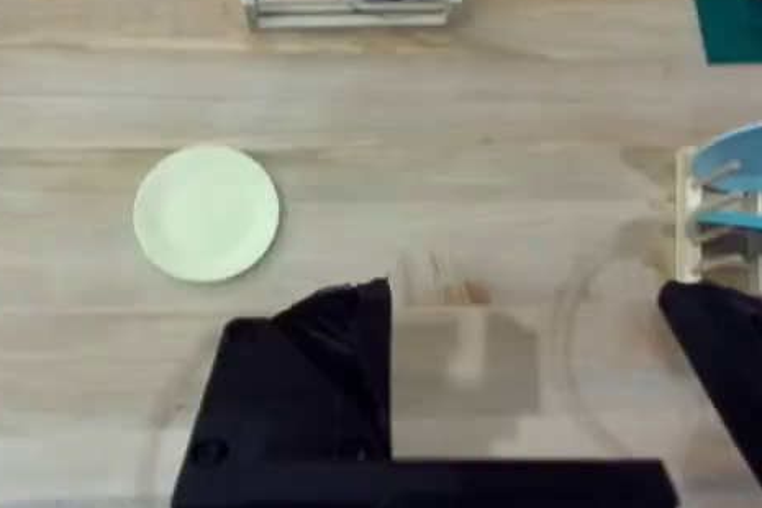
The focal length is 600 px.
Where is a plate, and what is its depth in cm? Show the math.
Location: (208, 200)
Edges: (133, 213), (279, 213)
Size in the image = 279 - 133 = 146 px
Actual size ≈ 11.7 cm
Depth = focal length × actual size / size in the image = 600 × 11.7 / 146 = 48.1 cm
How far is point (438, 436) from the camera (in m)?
0.474
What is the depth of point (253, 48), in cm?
52.3
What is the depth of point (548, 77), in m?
0.544
